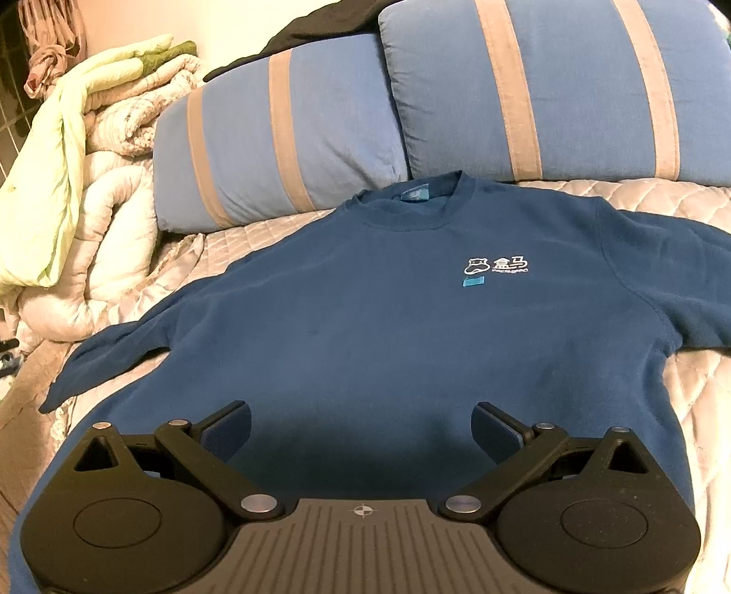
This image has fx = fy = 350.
Q: For my depth test, please say which of pixel [195, 63] and pixel [631, 144] is the farther object.
A: pixel [195, 63]
Q: For my depth test, please say which of pixel [347, 96] and pixel [460, 505] is the farther object.
A: pixel [347, 96]
Q: For my depth test, please say which of pixel [546, 265] and pixel [230, 103] is the farther object.
A: pixel [230, 103]
Q: What distance separates pixel [220, 130] from the camera? Use mm. Just the number.
A: 556
Q: Roughly how far is pixel [195, 63] from pixel [546, 265] in the actual scene? Use mm. Just the number.
A: 1063
